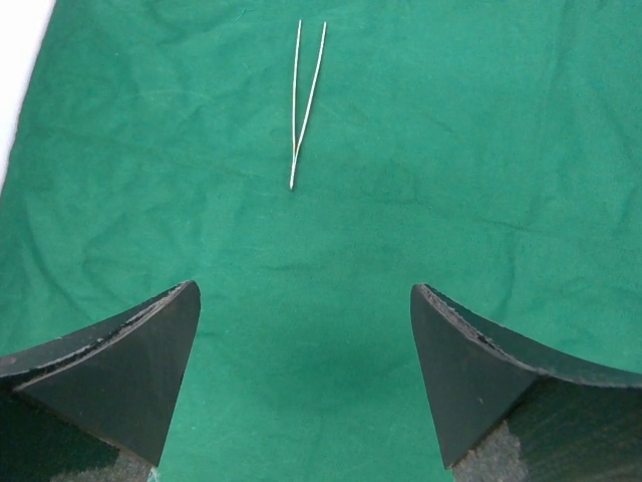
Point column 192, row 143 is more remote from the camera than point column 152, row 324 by 209 millimeters.
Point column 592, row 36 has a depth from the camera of 300 millimeters.
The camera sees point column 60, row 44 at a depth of 331 millimeters.
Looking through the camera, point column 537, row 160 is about 297 millimeters away.
